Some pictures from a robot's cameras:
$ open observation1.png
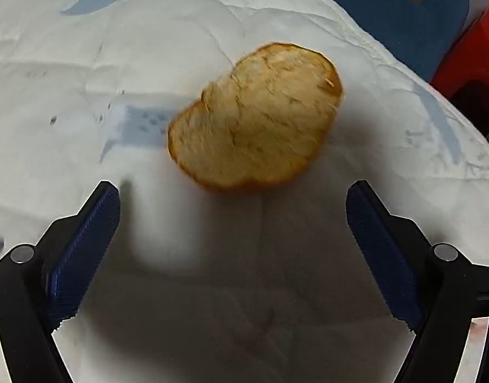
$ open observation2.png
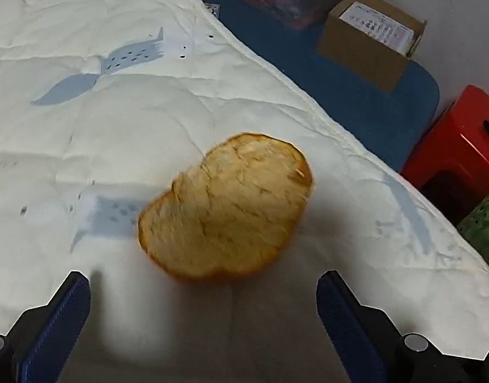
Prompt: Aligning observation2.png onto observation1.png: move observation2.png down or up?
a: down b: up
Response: b

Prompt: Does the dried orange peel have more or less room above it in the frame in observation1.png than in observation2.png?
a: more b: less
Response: b

